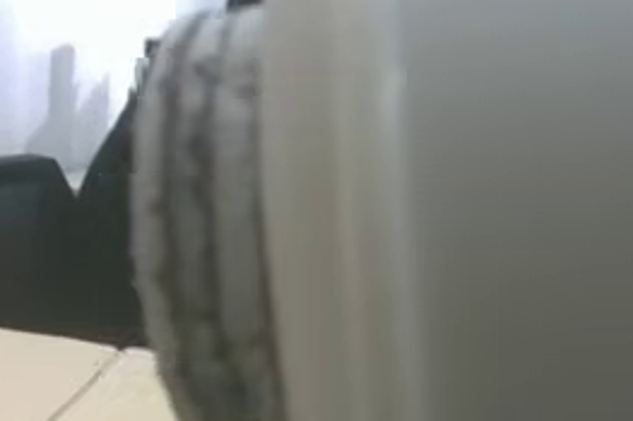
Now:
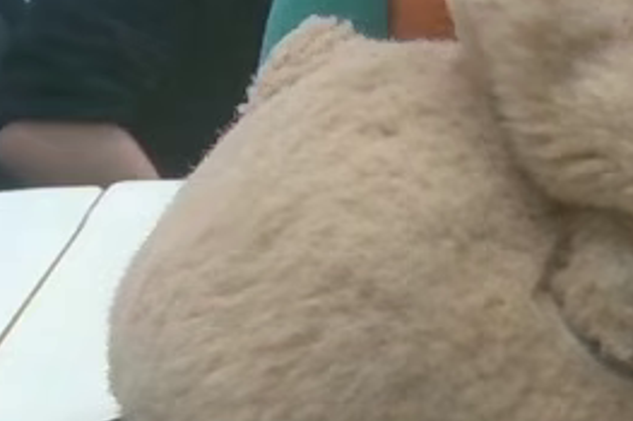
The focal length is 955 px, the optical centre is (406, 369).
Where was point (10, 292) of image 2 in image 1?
[32, 414]
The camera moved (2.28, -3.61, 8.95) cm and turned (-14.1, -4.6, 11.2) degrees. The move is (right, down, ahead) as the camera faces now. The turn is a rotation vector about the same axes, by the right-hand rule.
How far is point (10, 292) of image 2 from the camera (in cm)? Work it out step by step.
In image 1: (32, 414)
Lens distortion: small
Corrected for the turn = (32, 414) rotated by (14.1, 4.6, -11.2) degrees = (107, 244)
Disparity in x = 107 - 10 = 97 px
Pixels from centre = 107 - 406 = -299 px
Depth = (focal length * move right - pixels from centre * move ahead) / disparity = (955 * 2.28 - (-299) * 8.95) / 97 = (2177.4 - (-2676.05)) / 97 = 4853.45 / 97 = 50.0 cm
